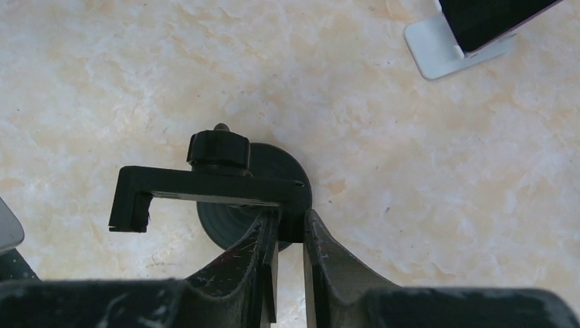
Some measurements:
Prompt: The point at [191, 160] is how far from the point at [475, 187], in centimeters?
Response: I'd say 31.8 centimetres.

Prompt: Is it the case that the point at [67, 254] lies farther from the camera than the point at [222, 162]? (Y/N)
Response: Y.

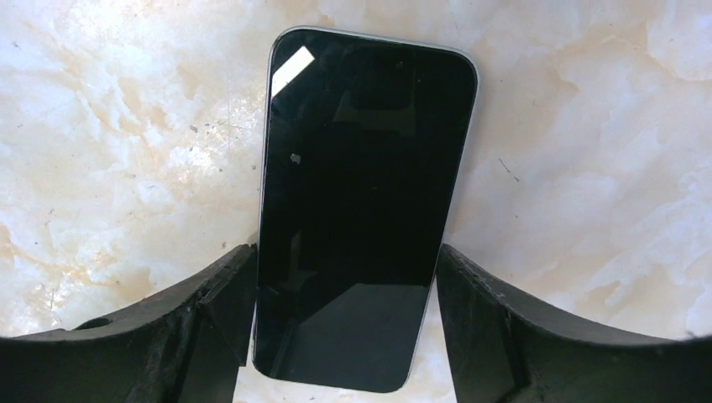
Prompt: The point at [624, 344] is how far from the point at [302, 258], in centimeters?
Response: I'd say 11.6 centimetres.

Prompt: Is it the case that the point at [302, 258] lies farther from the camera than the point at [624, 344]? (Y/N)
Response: Y.

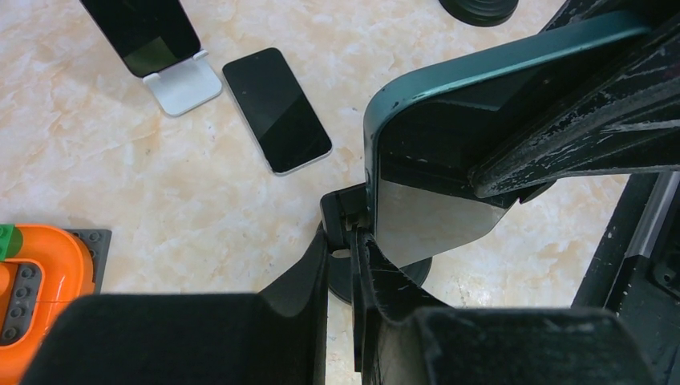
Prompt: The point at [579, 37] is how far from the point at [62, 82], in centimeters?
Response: I'd say 47.1 centimetres.

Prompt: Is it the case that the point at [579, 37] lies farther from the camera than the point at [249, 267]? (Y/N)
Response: N.

